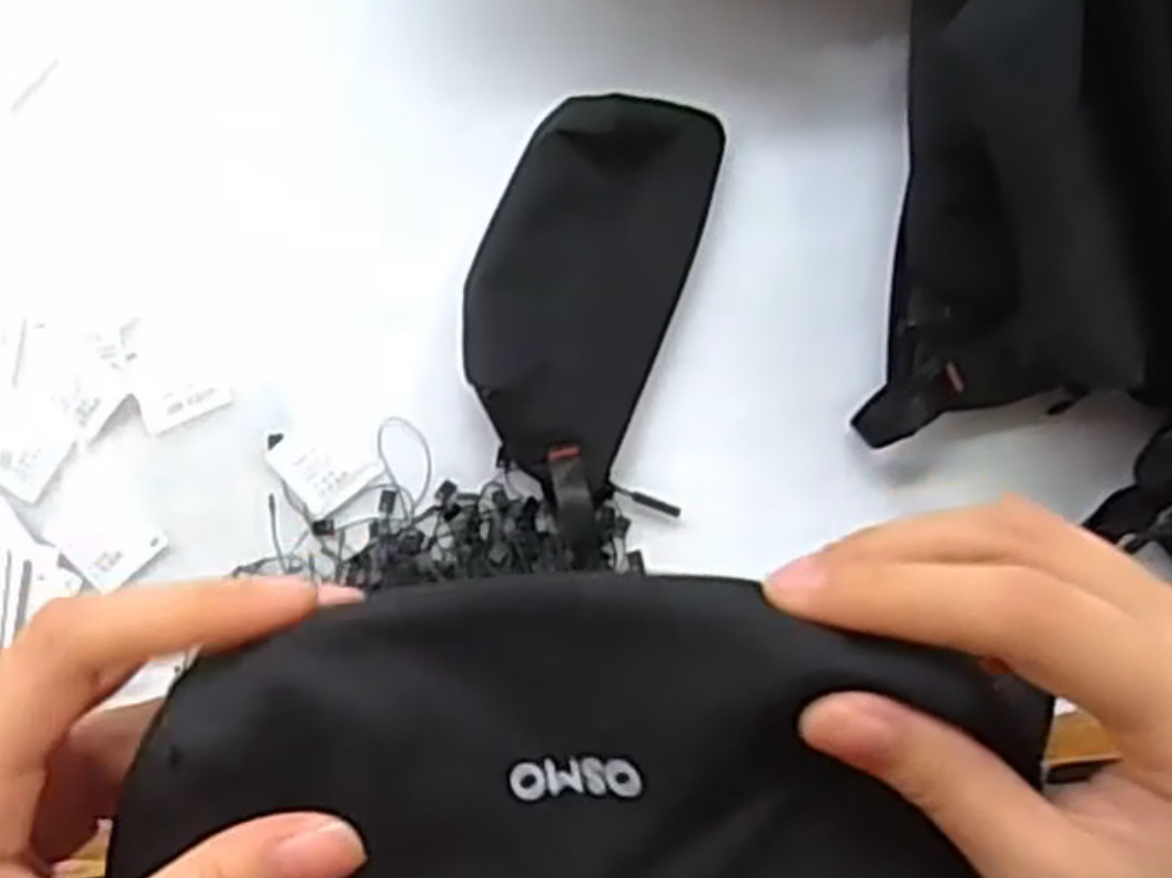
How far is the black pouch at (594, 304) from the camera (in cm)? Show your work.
Edge pixels: (701, 109), (567, 569)
Physical span ≈ 22.2 cm
Span in pixels = √((701 − 567)² + (569 − 109)²) = 479 px
Focal length ≈ 1200 px
Depth = focal length × physical span ÷ span in pixels = 1200 × 22.2 ÷ 479 = 55.6 cm
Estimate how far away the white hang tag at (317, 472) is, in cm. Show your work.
Edge pixels: (268, 468), (383, 468)
Physical span ≈ 5.4 cm
Span in pixels = 383 − 268 = 115 px
Depth = focal length × physical span ÷ span in pixels = 1200 × 5.4 ÷ 115 = 56.3 cm
